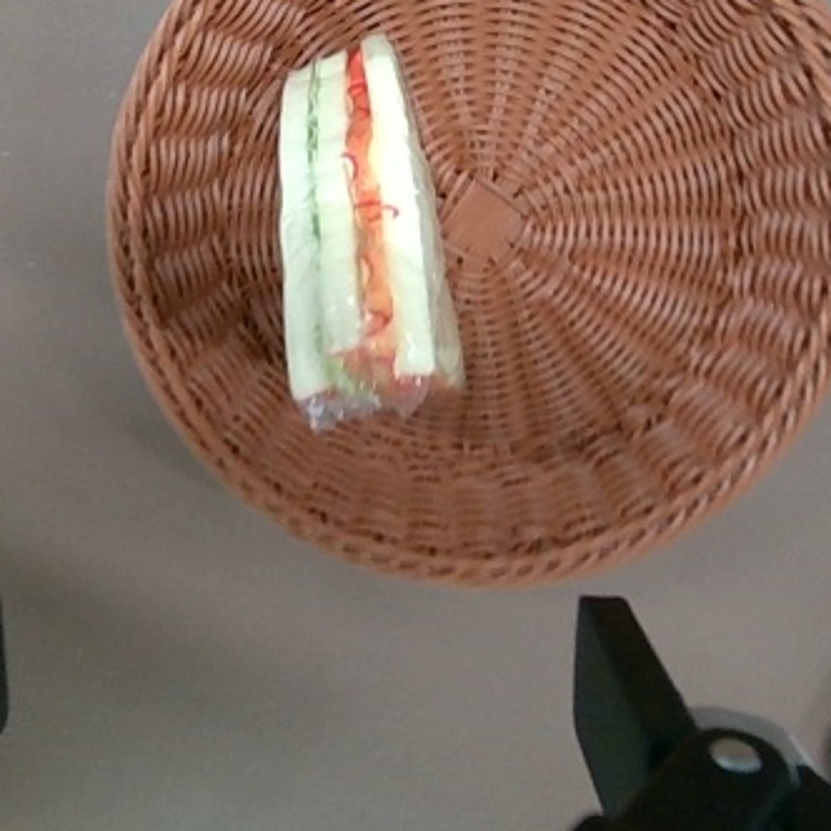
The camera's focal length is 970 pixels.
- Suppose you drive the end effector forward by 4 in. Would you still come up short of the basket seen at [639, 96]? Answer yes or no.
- yes
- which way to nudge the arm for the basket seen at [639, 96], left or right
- right
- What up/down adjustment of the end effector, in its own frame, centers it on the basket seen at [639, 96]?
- 3.7 in up
